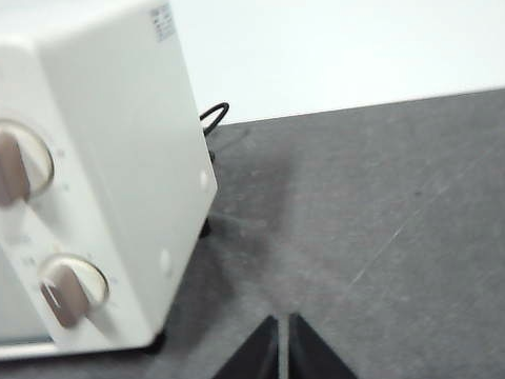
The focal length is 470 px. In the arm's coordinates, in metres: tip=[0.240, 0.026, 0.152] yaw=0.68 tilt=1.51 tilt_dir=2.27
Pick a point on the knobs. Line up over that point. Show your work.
Knobs: at (4, 164)
Going straight down, the gripper lands: below the image
Offset right in the image ≈ -0.120 m
Offset up in the image ≈ 0.106 m
Image right, in the arm's axes = (cos(yaw), sin(yaw)) = (cos(0.68), sin(0.68)) = (0.778, 0.629)
Image up, in the arm's axes = (-sin(yaw), cos(yaw)) = (-0.629, 0.778)
Move = offset right × image right + offset up × image up = -0.120 × (0.778, 0.629) + 0.106 × (-0.629, 0.778) = (-0.160, 0.007) m
Goal = tip + move = (0.240, 0.026) + (-0.160, 0.007) = (0.080, 0.033) m
Length of the move = √((-0.160)² + 0.007²) = 0.160 m
Lined up already (within 0.02 m)? 0.160 ≥ 0.02, so no
